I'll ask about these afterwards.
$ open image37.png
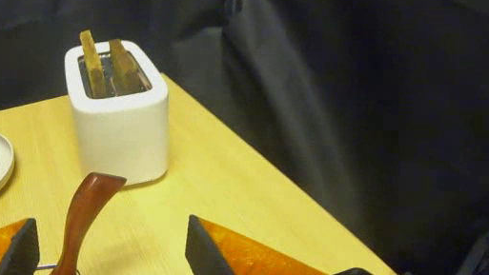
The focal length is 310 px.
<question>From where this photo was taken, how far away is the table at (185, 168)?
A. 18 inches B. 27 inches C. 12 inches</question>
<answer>A.</answer>
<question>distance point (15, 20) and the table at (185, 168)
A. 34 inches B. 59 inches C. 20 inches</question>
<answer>C.</answer>
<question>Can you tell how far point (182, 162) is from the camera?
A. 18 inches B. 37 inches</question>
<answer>A.</answer>
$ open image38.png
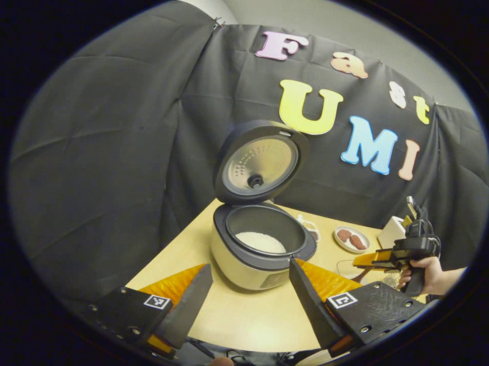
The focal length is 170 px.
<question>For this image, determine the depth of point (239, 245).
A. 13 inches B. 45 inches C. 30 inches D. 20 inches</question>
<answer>A.</answer>
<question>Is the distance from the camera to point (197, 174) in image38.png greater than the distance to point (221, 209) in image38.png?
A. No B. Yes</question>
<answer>B.</answer>
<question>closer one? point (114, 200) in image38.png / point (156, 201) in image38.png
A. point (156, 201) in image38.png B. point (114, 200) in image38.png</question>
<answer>B.</answer>
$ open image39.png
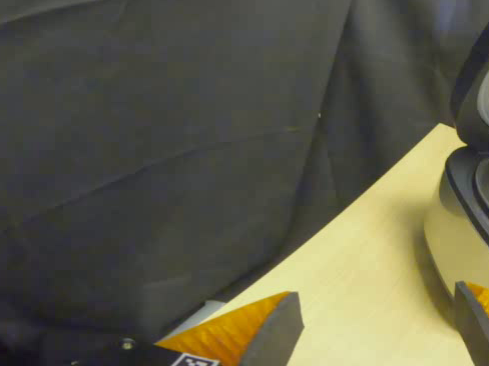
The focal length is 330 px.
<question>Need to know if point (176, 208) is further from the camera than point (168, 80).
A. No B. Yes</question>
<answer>B.</answer>
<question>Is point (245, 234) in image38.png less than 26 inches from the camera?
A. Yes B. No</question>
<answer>A.</answer>
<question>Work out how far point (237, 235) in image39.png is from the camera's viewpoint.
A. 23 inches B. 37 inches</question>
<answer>B.</answer>
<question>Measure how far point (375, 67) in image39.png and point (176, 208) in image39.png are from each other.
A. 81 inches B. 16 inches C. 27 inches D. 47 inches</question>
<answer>C.</answer>
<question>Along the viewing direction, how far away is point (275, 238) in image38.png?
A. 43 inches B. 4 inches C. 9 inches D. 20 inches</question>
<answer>D.</answer>
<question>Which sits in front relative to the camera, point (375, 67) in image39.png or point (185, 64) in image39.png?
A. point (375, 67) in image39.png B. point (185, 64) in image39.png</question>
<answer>B.</answer>
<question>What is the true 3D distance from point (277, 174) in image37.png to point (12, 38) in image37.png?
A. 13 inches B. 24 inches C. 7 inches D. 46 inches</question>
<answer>B.</answer>
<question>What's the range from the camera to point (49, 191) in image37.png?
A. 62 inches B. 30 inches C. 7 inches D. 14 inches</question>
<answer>D.</answer>
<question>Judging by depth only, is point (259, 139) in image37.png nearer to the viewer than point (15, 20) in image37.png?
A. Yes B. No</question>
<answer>B.</answer>
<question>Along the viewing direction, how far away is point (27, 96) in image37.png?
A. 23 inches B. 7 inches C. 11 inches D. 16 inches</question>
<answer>A.</answer>
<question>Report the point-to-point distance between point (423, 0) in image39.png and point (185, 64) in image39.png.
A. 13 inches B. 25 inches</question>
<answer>B.</answer>
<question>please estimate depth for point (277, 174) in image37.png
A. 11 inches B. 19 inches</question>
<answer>B.</answer>
